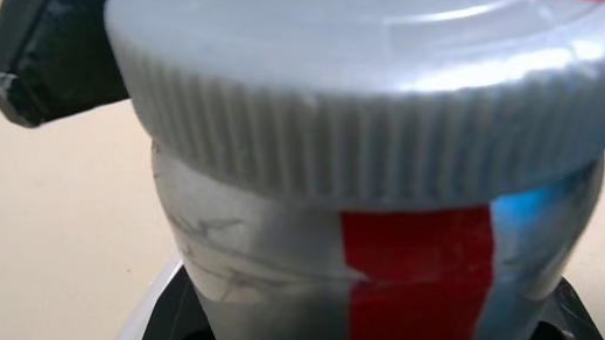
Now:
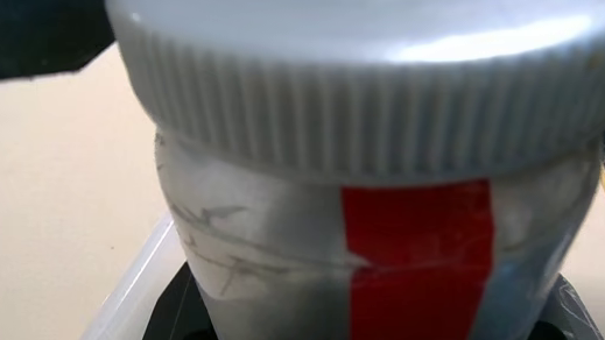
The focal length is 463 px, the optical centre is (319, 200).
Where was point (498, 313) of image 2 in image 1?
on the gripper
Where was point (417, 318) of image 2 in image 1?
on the gripper
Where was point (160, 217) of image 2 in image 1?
hidden
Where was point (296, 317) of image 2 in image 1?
on the gripper
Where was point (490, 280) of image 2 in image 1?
on the gripper
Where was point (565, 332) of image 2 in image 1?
on the gripper
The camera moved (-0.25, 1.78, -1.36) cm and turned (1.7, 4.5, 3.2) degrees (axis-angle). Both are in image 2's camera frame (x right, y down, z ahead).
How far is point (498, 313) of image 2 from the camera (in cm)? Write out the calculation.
Match in image 1: it moves with the camera, so can't triangulate
Depth ≈ 6.5 cm
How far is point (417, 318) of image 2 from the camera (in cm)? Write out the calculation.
Match in image 1: it moves with the camera, so can't triangulate
Depth ≈ 6.1 cm
